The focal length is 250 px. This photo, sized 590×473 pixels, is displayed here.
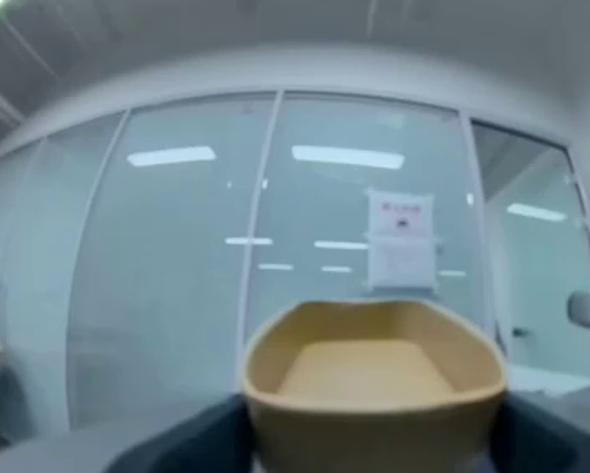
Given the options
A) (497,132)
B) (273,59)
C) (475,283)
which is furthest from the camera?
(273,59)

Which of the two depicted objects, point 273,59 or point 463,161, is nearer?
point 463,161

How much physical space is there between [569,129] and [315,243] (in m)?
2.113

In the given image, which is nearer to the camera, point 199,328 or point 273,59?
point 199,328

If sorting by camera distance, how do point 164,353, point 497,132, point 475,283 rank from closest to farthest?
point 475,283 < point 164,353 < point 497,132

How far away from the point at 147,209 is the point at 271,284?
812mm

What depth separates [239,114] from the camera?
1.470 meters

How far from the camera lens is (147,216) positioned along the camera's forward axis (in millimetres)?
1336

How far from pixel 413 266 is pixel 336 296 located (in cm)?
36.9

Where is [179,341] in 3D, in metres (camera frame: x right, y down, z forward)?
(-0.539, 0.452, 1.089)

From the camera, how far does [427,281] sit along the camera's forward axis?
0.982 metres

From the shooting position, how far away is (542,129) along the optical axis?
1.166 meters

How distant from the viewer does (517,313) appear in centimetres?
148.1

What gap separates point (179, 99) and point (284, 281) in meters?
1.406

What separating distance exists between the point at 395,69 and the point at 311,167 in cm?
97.1

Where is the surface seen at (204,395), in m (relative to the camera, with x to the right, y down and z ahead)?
(-0.429, 0.666, 0.993)

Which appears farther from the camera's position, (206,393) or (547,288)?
(547,288)

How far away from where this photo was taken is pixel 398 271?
101.9cm

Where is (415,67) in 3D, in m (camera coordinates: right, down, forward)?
(0.734, -1.189, 1.449)

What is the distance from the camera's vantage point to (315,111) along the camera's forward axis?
1.394 meters

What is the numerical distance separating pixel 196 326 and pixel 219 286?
0.207 m

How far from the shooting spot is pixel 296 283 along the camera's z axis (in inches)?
42.59

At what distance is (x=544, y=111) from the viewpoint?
121.9 centimetres
